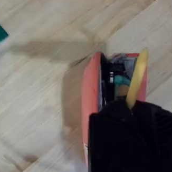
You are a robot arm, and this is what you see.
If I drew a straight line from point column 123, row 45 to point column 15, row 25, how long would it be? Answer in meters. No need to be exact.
Around 0.20 m
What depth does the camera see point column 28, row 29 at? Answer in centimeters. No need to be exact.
Around 34 cm
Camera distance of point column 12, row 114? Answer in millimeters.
Around 337 mm
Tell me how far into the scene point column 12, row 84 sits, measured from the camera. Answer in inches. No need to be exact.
Around 13 in
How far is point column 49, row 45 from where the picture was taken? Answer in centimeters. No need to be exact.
Around 35 cm
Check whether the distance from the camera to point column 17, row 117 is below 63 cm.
Yes
